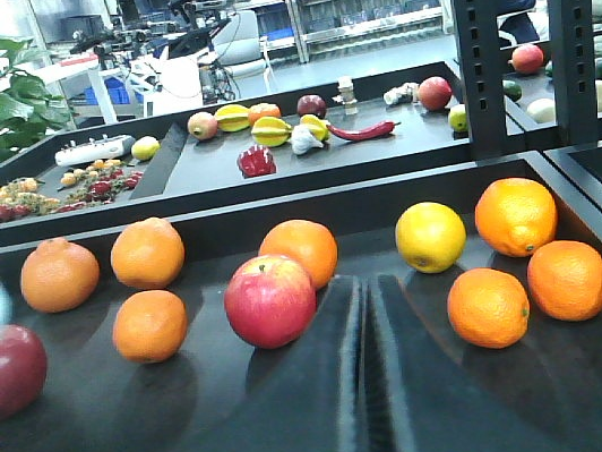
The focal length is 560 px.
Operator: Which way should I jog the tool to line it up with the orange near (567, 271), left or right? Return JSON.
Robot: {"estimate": "right"}
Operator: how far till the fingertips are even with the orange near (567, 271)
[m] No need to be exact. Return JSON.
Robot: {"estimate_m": 0.35}
